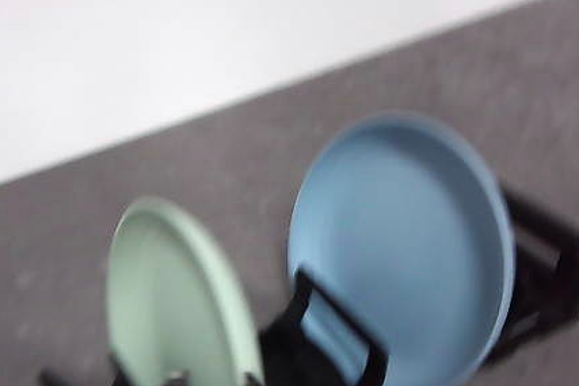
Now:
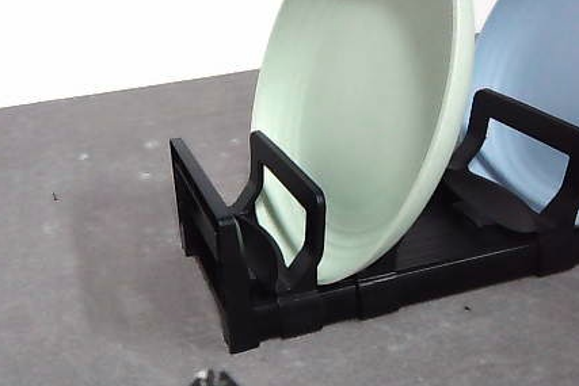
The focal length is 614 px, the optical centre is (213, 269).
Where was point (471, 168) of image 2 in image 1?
[301, 328]
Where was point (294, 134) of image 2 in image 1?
[146, 337]
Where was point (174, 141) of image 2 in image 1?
[39, 376]
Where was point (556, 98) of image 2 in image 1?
[361, 267]
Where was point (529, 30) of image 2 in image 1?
[336, 203]
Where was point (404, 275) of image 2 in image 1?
out of view
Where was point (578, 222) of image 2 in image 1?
out of view
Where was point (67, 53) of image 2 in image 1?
out of view
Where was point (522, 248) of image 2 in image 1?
out of view
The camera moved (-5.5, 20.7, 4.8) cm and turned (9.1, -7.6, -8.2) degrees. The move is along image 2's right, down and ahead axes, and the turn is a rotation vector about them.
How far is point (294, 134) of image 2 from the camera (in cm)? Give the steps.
Same point in image 1: (146, 337)
Lens distortion: small
Corrected for the turn = (146, 337) rotated by (-9.1, 7.6, 8.2) degrees = (211, 433)
Shift in y = 433 - 134 = 299 px
Pixels from centre = 433 - 269 = 164 px
Depth = (focal length * move down - pixels from centre * move ahead) / shift = (614 * 20.7 - 164 * 4.8) / 299 = (12709.8 - 787.2) / 299 = 11922.6 / 299 = 39.9 cm
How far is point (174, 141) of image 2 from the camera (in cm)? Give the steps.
Same point in image 1: (39, 376)
Lens distortion: small
Corrected for the turn = (39, 376) rotated by (-9.1, 7.6, 8.2) degrees = (99, 454)
Shift in y = 454 - 141 = 313 px
Pixels from centre = 454 - 269 = 185 px
Depth = (focal length * move down - pixels from centre * move ahead) / shift = (614 * 20.7 - 185 * 4.8) / 313 = (12709.8 - 888) / 313 = 11821.8 / 313 = 37.8 cm
